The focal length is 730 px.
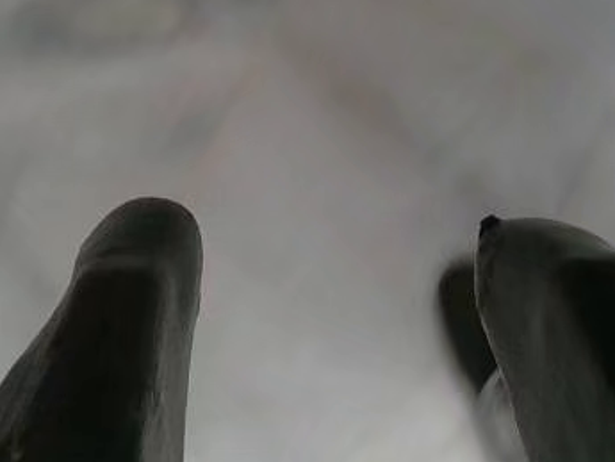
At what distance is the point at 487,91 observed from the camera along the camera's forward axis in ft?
2.13

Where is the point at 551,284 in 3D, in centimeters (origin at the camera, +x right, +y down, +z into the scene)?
(2.7, 0.6, 8.1)

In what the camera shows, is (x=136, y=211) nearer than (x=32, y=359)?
No

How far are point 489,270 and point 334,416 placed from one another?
23.84 inches

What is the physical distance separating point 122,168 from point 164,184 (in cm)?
4.6

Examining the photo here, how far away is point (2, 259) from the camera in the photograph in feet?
2.43

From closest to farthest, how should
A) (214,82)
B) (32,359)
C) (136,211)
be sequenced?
(32,359) < (136,211) < (214,82)

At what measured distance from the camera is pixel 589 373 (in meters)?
0.07

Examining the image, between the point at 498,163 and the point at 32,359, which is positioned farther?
the point at 498,163

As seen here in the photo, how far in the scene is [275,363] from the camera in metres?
0.69

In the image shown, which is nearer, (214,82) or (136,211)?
(136,211)

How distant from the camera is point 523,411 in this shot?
9.1cm

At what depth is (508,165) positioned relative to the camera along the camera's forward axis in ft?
2.16

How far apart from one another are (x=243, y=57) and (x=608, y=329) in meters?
0.60

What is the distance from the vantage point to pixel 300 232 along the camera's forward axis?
0.67 metres

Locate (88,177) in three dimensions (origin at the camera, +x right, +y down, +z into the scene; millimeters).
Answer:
(-215, -52, 688)

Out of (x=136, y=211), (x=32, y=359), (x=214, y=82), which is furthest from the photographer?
(x=214, y=82)

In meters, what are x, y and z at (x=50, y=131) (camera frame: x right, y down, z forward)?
(-0.259, -0.100, 0.702)

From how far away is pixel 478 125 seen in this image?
0.65m

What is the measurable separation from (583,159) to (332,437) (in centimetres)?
34.6

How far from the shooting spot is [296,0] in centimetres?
63.1

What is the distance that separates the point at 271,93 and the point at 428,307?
24.2 centimetres
